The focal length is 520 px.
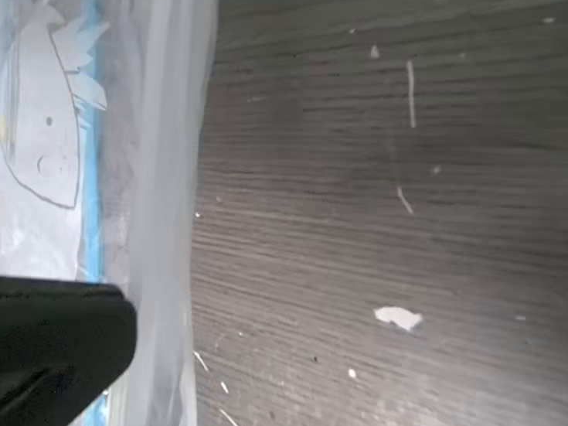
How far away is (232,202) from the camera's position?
0.181 meters

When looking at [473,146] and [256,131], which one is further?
[256,131]

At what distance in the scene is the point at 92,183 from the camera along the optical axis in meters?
0.213

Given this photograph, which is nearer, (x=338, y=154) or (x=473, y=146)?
(x=473, y=146)

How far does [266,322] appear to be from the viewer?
6.91 inches

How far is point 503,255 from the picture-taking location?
133 mm

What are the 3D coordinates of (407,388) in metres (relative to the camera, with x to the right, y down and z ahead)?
(0.033, 0.045, 0.149)

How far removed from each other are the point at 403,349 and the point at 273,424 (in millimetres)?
55

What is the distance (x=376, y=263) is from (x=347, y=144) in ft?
0.108

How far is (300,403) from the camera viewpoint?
0.556 feet

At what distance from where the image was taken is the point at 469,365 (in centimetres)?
13.9

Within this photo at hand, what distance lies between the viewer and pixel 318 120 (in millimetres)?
159

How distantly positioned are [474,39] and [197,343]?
133 millimetres

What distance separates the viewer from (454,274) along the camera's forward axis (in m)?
0.139

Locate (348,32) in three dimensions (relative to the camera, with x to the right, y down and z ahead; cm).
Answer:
(1.8, -4.9, 15.2)

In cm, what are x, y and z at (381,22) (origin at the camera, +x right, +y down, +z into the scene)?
(2.6, -4.9, 14.6)

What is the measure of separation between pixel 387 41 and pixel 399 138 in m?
0.025

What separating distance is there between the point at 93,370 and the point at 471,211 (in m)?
0.096

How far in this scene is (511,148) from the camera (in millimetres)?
130

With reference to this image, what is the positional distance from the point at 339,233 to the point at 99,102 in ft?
0.380
